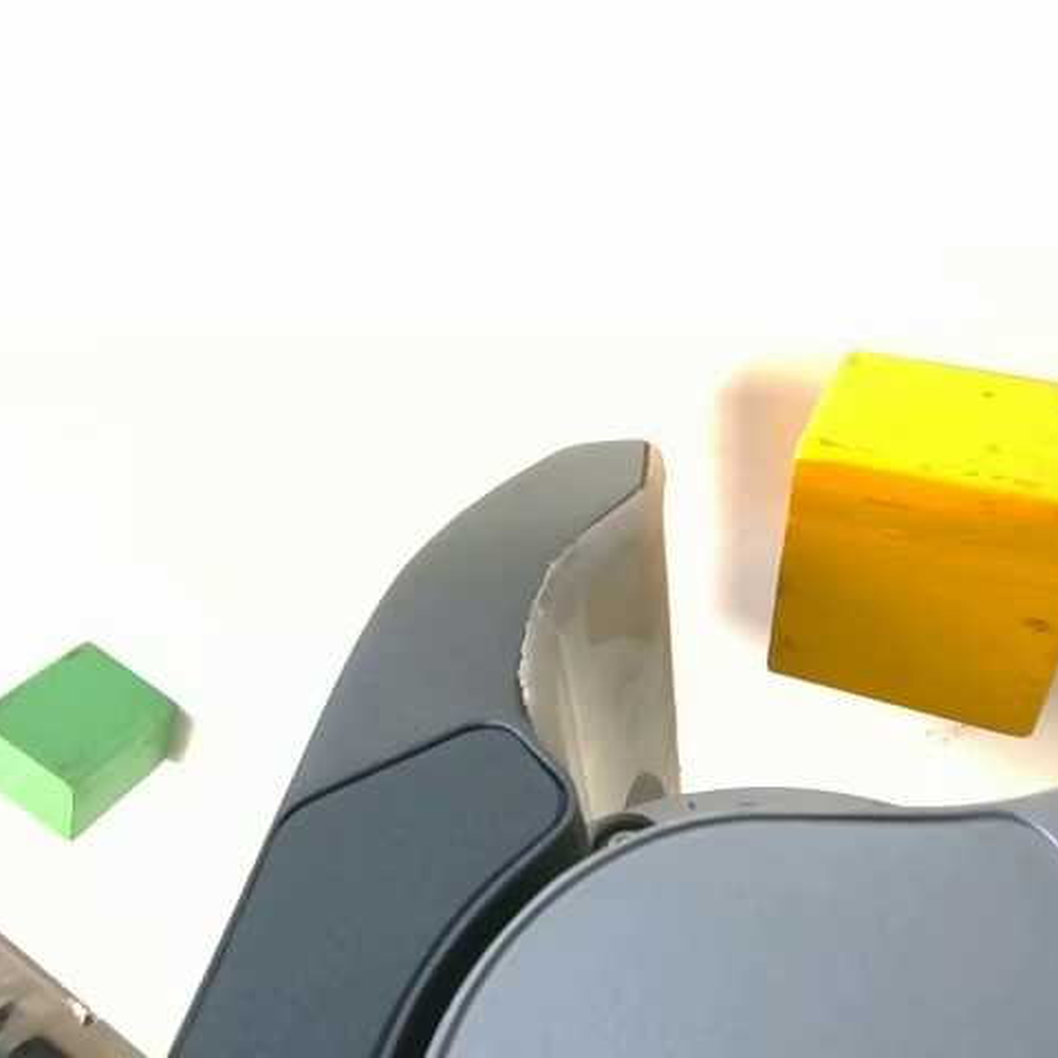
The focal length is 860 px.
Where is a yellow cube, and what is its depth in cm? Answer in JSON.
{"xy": [942, 538], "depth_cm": 11.5}
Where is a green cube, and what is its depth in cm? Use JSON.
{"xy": [76, 737], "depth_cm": 27.3}
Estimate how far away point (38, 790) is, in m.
0.272
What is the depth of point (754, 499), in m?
0.170
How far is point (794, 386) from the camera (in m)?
0.155
